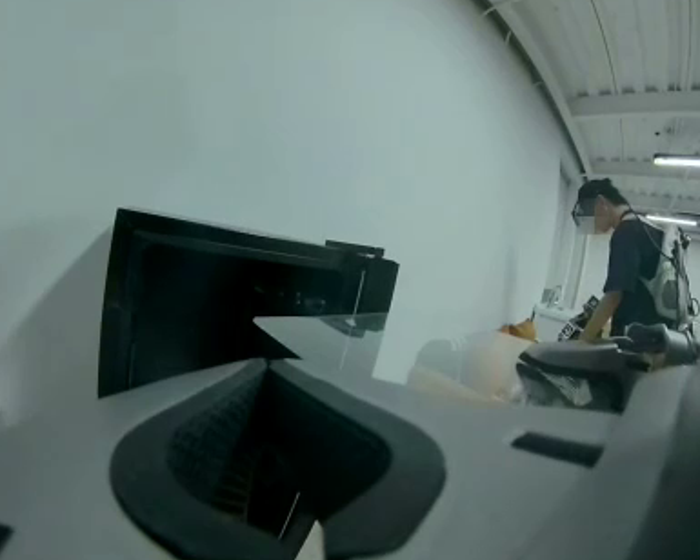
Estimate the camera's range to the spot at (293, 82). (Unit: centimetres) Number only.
69.5

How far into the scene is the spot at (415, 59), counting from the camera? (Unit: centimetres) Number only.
102.5

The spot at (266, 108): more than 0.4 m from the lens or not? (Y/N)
Y.

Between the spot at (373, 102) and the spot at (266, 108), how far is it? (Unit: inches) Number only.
17.6

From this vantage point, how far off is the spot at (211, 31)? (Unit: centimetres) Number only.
49.7

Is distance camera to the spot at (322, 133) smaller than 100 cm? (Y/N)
Y.

